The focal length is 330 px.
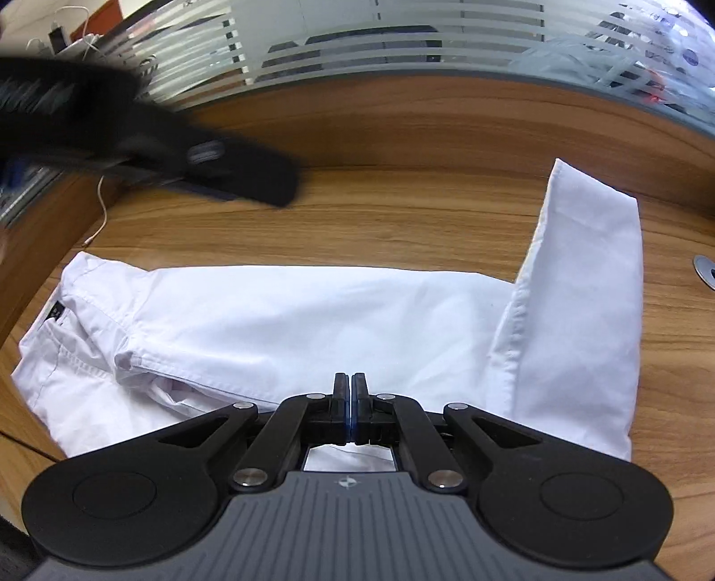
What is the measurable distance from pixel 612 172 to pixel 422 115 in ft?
0.97

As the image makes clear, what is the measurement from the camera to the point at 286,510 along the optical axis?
0.05 metres

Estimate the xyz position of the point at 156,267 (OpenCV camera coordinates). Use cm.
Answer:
(-25.2, -4.6, 38.2)

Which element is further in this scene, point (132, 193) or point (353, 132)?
point (132, 193)

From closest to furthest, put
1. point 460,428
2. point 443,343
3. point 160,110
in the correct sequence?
point 460,428 < point 160,110 < point 443,343

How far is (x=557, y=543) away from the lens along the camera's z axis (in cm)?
3.3

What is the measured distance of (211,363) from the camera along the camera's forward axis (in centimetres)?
22.1

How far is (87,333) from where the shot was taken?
0.898 feet

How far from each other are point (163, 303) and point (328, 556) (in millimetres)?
295

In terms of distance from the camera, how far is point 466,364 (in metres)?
0.20

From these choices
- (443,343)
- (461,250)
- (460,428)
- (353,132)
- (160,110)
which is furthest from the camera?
(353,132)

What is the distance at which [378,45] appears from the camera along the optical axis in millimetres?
334

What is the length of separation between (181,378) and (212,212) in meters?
0.30

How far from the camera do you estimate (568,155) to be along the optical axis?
36.0 centimetres

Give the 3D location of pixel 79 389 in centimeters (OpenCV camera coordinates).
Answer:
(-26.6, 8.6, 23.8)

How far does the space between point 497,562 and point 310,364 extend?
0.19 metres

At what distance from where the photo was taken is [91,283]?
30.0 cm

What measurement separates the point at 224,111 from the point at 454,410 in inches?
20.87

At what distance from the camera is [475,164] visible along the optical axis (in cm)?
40.6

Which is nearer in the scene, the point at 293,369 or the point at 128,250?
the point at 293,369

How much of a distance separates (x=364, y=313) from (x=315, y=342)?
0.04m

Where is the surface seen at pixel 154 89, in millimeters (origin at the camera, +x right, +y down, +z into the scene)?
(-340, -372, 416)

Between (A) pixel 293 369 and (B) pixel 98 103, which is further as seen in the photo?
(A) pixel 293 369
